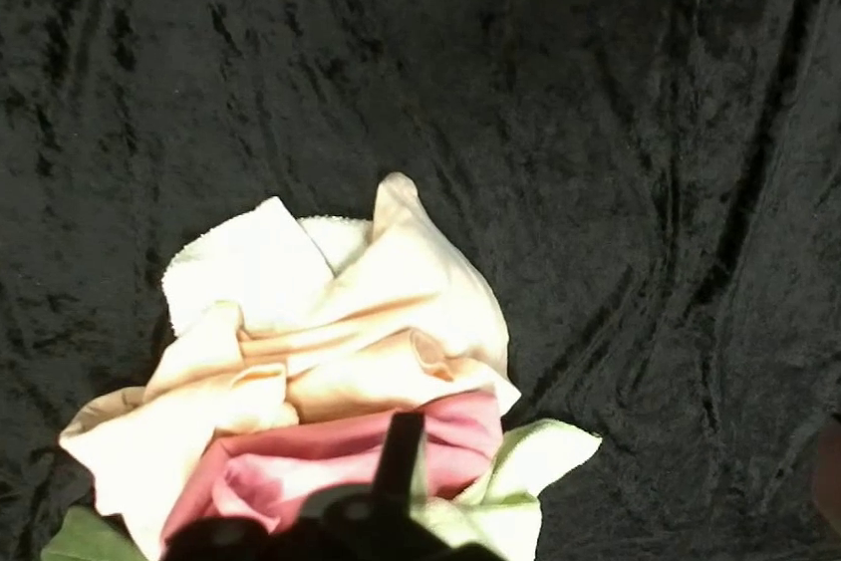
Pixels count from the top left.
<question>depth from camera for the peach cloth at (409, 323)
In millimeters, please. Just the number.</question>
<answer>423</answer>
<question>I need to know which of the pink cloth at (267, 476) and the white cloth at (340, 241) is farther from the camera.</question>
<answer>white cloth</answer>
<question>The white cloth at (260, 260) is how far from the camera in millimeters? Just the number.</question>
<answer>425</answer>
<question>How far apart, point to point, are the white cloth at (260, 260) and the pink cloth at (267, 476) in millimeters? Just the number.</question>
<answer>128</answer>
